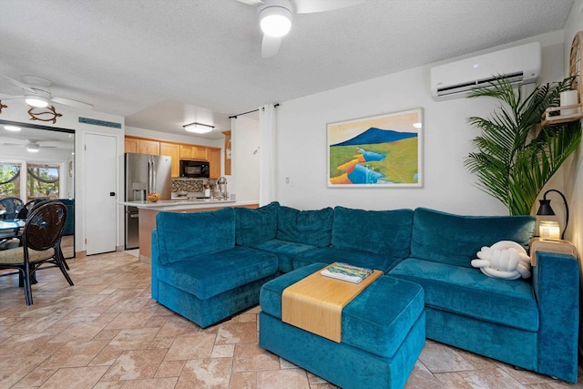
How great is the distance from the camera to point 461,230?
7.26 feet

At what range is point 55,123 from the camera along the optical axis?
400cm

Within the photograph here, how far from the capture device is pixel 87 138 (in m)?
4.39

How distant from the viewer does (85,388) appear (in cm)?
146

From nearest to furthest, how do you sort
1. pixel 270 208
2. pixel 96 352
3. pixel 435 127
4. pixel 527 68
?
pixel 96 352
pixel 527 68
pixel 435 127
pixel 270 208

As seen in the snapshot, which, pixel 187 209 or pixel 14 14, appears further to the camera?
pixel 187 209

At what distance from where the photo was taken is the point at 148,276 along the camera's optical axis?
11.1ft

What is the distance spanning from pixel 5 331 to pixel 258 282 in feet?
6.48

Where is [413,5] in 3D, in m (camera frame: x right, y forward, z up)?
(0.86, 1.85, 1.33)

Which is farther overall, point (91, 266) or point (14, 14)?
point (91, 266)

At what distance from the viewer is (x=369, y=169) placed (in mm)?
3160

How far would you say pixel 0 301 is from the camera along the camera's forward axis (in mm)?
2605

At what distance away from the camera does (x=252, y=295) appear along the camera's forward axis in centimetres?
242

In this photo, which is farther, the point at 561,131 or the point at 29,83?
the point at 29,83

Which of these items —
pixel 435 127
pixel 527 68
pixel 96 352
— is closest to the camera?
pixel 96 352

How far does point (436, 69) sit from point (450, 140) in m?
0.70

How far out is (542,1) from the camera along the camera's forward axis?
1833 millimetres

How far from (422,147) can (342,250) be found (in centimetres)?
139

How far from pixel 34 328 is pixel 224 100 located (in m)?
3.21

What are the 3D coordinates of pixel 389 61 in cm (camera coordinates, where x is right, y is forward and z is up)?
(101, 271, 137)

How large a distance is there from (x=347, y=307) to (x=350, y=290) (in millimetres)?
212

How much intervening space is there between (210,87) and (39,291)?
9.83 ft

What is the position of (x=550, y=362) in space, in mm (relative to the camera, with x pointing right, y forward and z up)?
(1486, 1509, -961)
